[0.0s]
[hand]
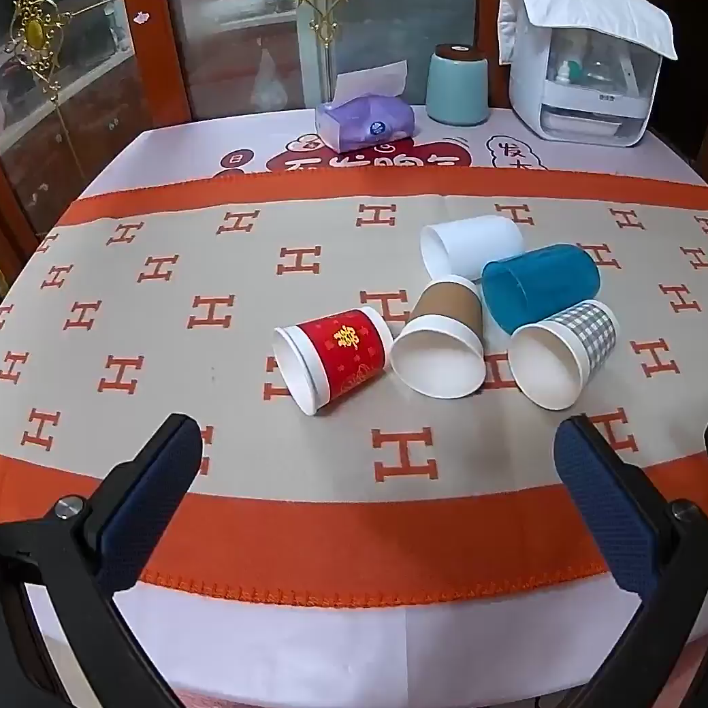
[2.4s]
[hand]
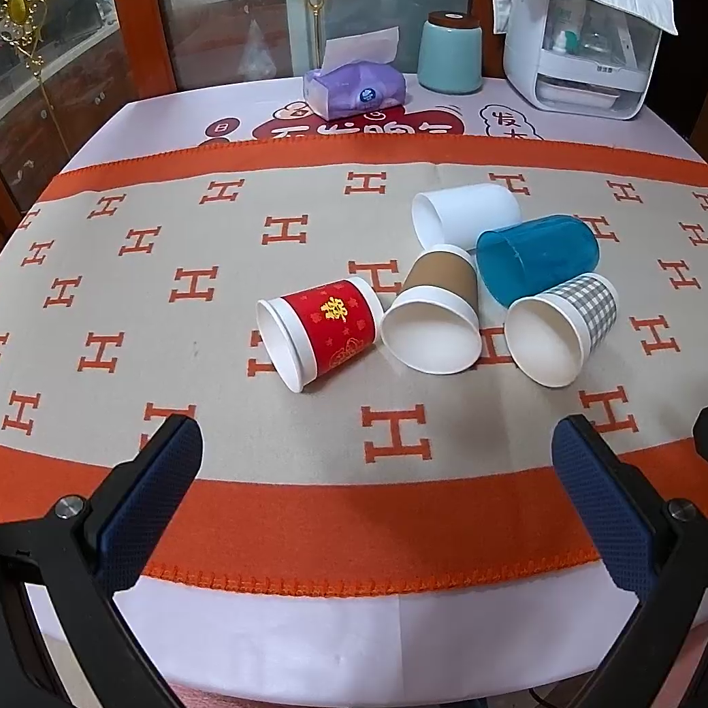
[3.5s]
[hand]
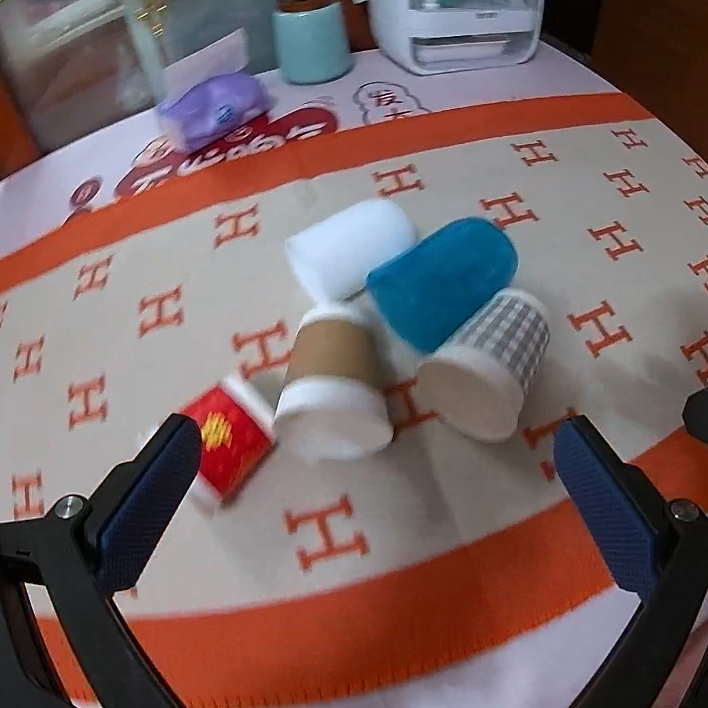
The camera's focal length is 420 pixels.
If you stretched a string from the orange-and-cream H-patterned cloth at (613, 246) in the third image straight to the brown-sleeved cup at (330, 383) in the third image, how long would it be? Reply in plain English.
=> Best guess: 30.5 cm.
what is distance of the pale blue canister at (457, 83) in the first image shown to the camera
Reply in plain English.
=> Roughly 62.8 cm.
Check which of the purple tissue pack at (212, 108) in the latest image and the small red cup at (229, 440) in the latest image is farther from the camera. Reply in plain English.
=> Looks like the purple tissue pack.
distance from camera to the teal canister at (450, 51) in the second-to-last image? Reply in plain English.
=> It's 58.8 cm away.
